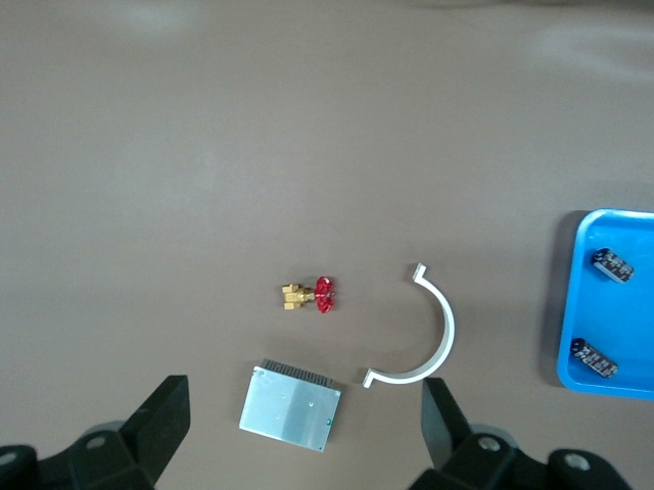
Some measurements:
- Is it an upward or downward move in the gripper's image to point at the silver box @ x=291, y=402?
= down
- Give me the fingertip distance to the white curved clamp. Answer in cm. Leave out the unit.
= 45.0
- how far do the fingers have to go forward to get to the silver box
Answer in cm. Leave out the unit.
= 39.0
